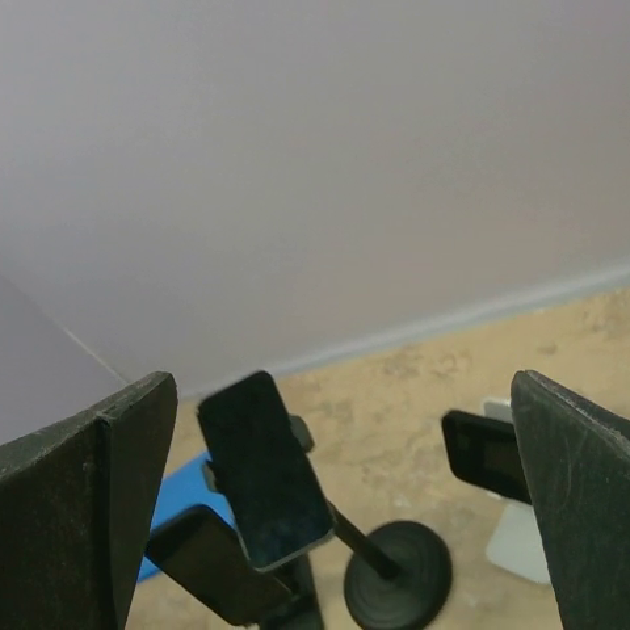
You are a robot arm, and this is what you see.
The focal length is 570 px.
If the gripper moved a little to the right in this view, would it get closer to the black phone at (479, 439)? Answer in JSON. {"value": "yes"}
Is a leftward sweep from the image centre the one that risks meeting the white stand at (513, 550)? Answer in JSON. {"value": "no"}
